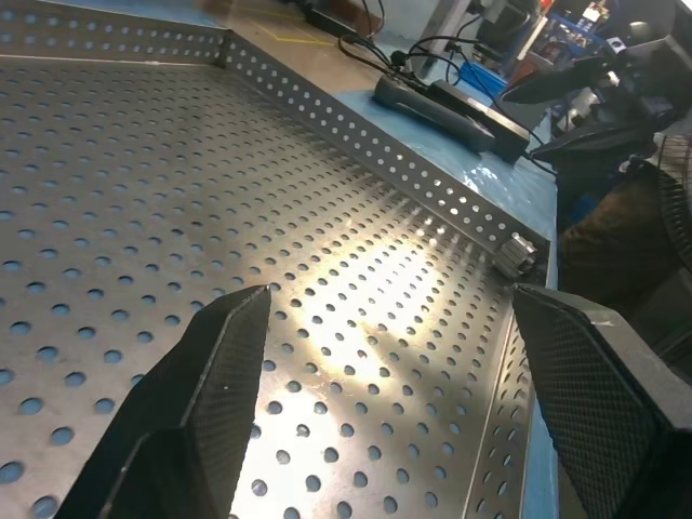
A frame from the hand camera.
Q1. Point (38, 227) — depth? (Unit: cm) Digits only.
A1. 19.0

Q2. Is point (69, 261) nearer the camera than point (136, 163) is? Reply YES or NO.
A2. YES

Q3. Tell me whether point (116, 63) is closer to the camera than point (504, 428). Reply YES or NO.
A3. NO

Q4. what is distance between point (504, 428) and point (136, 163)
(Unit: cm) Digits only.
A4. 25.8

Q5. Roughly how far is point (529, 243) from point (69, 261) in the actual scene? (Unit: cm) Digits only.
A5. 33.6

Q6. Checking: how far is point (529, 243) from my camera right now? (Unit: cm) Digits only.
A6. 36.9

